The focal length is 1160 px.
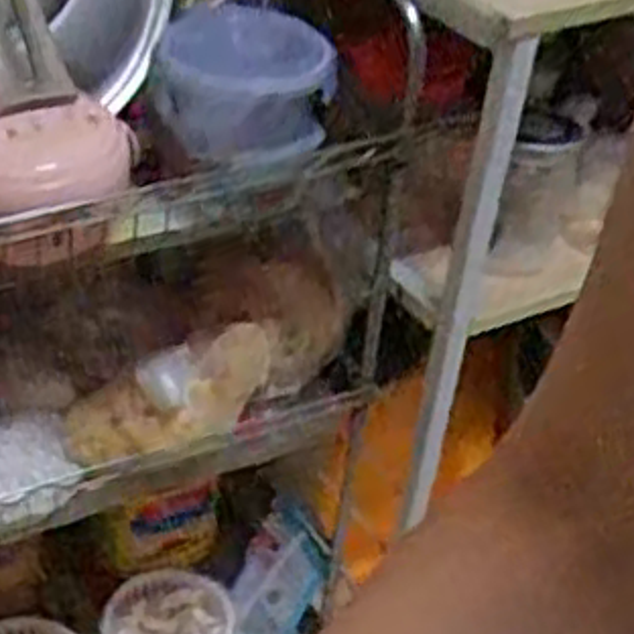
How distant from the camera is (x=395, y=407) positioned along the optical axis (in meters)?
1.16

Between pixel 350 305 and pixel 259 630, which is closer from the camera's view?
pixel 350 305

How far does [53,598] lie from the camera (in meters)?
1.23

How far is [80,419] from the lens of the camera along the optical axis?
39.12 inches

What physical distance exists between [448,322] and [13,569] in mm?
538

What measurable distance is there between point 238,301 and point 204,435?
0.427ft

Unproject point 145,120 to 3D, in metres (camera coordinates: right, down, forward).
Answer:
(-0.143, -0.160, 0.981)

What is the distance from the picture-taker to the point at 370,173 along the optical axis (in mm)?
968

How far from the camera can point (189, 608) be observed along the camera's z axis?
128.5 centimetres

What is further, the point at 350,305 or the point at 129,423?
the point at 350,305

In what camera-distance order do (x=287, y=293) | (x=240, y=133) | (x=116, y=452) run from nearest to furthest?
(x=240, y=133)
(x=116, y=452)
(x=287, y=293)

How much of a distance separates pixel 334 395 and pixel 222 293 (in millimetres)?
140

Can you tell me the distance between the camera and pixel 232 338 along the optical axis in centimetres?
106.4

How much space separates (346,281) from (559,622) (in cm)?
76.5

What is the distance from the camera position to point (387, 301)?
40.91 inches

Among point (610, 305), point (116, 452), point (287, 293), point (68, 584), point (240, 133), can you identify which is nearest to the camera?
point (610, 305)

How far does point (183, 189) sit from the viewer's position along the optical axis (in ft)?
2.82

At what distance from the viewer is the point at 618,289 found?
33.4 centimetres

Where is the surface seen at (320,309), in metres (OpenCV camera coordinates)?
(0.002, -0.005, 1.107)

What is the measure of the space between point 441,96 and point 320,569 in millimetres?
579

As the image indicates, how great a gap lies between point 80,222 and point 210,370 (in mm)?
281

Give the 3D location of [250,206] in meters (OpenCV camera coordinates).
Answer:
(-0.052, -0.084, 0.917)

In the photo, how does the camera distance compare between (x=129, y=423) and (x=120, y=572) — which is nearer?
(x=129, y=423)
